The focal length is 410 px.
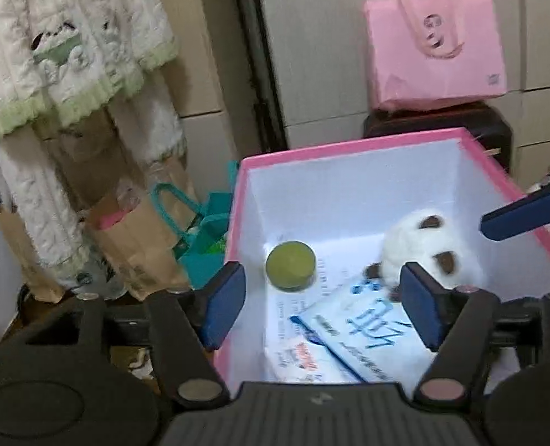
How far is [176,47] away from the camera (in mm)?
954

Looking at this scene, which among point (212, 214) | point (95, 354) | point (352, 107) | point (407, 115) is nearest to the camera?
point (95, 354)

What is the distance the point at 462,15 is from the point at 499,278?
0.762m

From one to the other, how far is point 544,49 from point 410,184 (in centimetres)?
93.2

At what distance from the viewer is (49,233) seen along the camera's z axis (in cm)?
76.9

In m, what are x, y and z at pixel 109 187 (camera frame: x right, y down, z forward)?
(-0.541, -0.105, 1.275)

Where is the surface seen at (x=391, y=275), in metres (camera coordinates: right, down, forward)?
(0.090, 0.042, 0.312)

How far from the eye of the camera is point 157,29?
0.894 meters

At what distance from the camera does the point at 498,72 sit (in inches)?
31.94

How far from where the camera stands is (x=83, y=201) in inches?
50.69

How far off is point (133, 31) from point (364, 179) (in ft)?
2.542

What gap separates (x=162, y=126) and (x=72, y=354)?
3.700 feet

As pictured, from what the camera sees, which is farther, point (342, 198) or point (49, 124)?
point (49, 124)

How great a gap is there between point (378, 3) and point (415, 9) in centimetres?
8.8

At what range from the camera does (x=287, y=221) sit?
1.338 ft

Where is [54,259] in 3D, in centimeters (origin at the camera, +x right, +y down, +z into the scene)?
(-47.3, 8.8, 79.3)

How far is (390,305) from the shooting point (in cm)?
31.3

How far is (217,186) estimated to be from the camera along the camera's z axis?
1.319 meters

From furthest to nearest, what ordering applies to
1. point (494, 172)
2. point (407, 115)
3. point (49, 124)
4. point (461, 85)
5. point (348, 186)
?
point (407, 115) → point (461, 85) → point (49, 124) → point (348, 186) → point (494, 172)

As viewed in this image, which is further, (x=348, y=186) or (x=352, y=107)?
(x=352, y=107)

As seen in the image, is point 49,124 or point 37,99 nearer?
point 37,99

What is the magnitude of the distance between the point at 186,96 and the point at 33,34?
0.569 m

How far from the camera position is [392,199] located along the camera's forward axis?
15.29 inches
